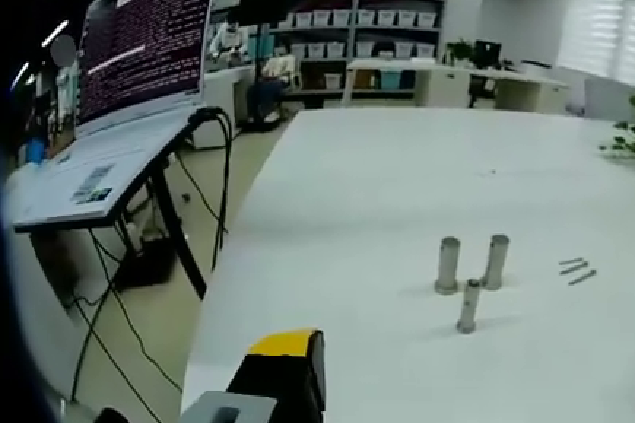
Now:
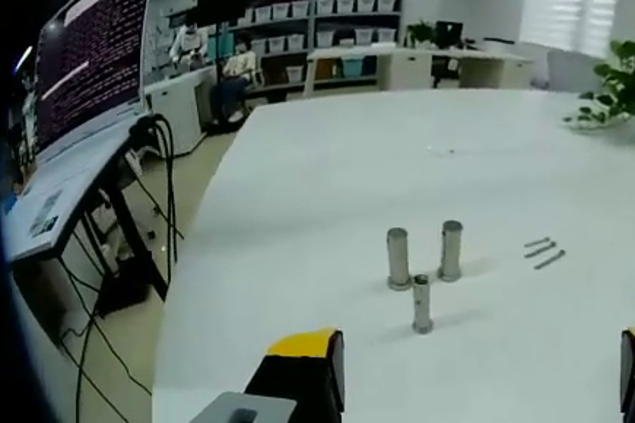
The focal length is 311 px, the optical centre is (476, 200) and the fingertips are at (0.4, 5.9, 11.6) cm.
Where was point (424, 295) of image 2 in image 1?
[474, 297]
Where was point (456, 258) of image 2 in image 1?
[499, 269]
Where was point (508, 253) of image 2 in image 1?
[544, 268]
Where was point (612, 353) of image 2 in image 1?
[633, 364]
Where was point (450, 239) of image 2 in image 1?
[497, 251]
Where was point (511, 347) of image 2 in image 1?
[544, 352]
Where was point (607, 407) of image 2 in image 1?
[626, 411]
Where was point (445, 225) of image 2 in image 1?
[494, 238]
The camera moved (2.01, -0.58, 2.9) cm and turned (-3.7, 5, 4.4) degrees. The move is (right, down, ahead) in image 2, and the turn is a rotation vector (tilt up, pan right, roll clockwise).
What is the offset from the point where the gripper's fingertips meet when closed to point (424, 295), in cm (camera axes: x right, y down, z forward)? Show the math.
Same point in image 1: (474, 297)
Lens distortion: too large to triangulate
Estimated depth ≈ 23.5 cm
Right of the camera ≈ -4.1 cm
Down from the camera ≈ 7.5 cm
From the fingertips = (right, down, depth) − fingertips = (-4.1, 7.5, 23.5) − (0.4, 5.9, 11.6) = (-4.5, 1.6, 11.9) cm
Between the fingers? no
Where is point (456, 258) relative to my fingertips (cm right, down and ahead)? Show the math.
Same point in image 1: (499, 269)
Lens distortion: small
Without the rotation = (499, 269) rotated by (3.7, -5, -4.4) degrees = (476, 247)
Shift in x = 476 − 456 = 20 px
Pixels from centre = 476 − 476 = 0 px
Depth = (focal length × move right − pixels from centre × move ahead) ÷ shift = (311 × 2.01 − 0 × 2.9) ÷ 20 = (625.11 − 0) ÷ 20 = 625.11 ÷ 20 = 31.3 cm
Right of the camera ≈ -2.1 cm
Down from the camera ≈ 6.0 cm
From the fingertips = (right, down, depth) − fingertips = (-2.1, 6.0, 31.3) − (0.4, 5.9, 11.6) = (-2.5, 0.1, 19.7) cm
Between the fingers? no
